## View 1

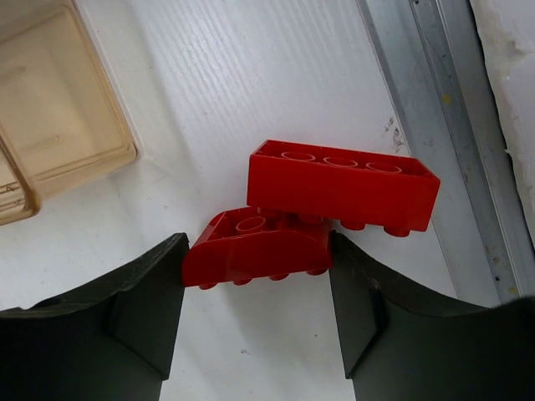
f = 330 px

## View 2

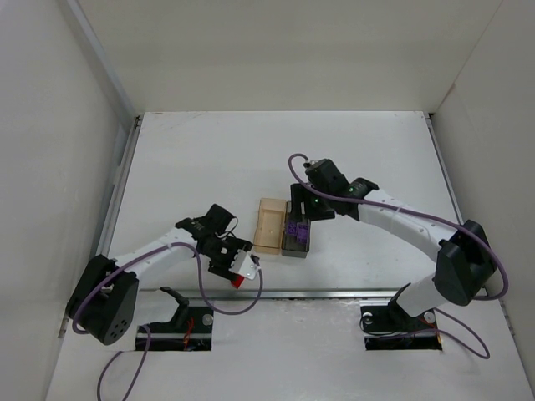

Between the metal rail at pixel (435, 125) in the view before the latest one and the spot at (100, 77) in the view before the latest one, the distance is 14.8 cm.
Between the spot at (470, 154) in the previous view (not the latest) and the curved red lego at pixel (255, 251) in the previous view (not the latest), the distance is 10.5 cm.
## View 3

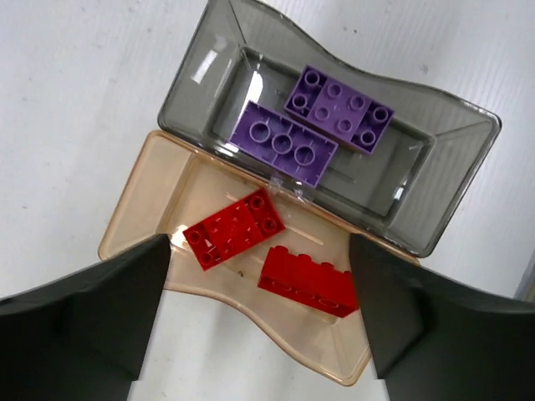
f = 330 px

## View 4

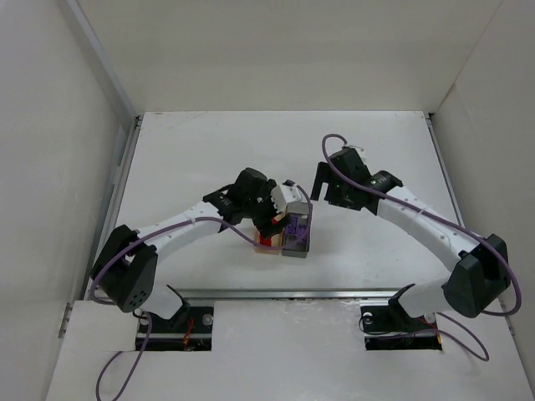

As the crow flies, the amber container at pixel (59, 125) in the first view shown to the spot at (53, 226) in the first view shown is 5.7 cm.
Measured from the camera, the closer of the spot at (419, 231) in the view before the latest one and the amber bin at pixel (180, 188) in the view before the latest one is the spot at (419, 231) in the view before the latest one.
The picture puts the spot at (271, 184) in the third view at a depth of 18.8 cm.
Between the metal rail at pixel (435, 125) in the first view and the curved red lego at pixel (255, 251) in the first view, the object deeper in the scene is the metal rail.
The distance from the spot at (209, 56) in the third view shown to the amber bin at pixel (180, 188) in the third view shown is 9.4 cm.
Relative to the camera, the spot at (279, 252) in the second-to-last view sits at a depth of 22.2 cm.
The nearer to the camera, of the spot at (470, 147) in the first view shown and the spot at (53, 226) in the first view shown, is the spot at (470, 147) in the first view shown.
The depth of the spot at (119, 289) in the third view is 10.1 cm.
